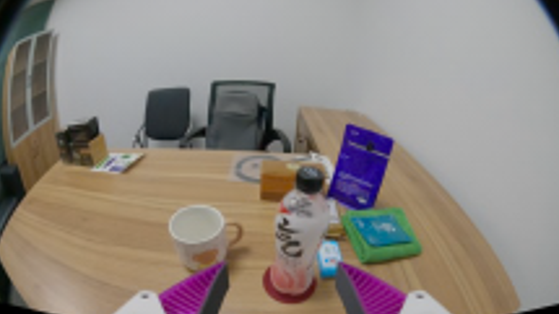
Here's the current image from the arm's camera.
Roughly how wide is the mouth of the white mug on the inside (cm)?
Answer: 8.4 cm
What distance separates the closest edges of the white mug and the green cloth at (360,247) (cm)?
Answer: 21.1 cm
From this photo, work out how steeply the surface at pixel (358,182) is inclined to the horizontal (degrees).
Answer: 77°
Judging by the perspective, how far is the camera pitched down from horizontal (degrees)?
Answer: 26°
